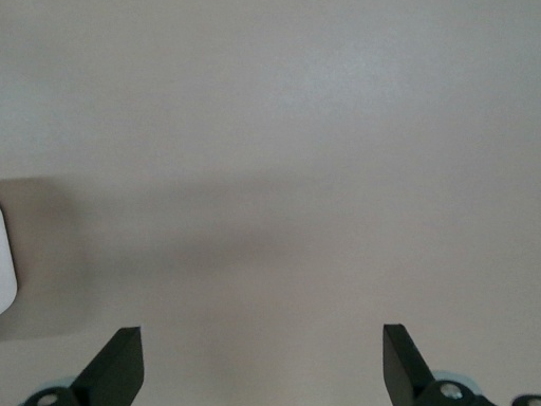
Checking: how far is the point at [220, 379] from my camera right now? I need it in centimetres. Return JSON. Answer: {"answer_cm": 68.7}
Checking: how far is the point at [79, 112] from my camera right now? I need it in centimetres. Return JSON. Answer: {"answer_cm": 60.8}
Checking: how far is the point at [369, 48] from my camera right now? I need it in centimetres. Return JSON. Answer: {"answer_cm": 57.1}
